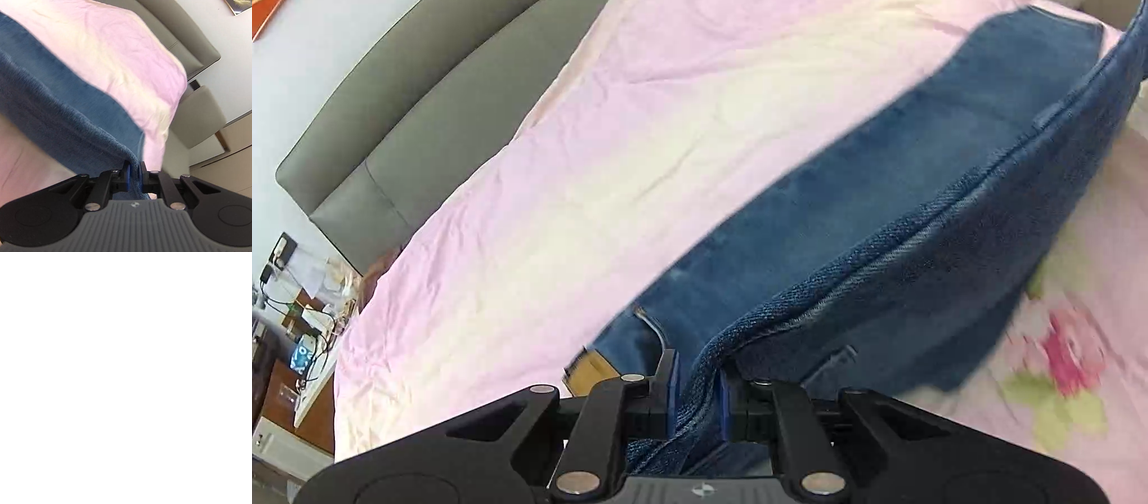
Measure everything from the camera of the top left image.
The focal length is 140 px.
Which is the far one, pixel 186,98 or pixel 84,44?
Pixel 186,98 is farther.
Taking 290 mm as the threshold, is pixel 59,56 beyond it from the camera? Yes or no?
Yes
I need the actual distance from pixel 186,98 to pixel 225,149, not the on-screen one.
I'd say 799 mm.
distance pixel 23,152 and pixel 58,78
Roughly 225 mm in a straight line.
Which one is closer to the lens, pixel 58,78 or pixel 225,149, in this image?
Pixel 58,78 is nearer.
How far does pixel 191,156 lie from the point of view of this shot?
The depth is 1406 mm.
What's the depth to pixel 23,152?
That's 225 mm.
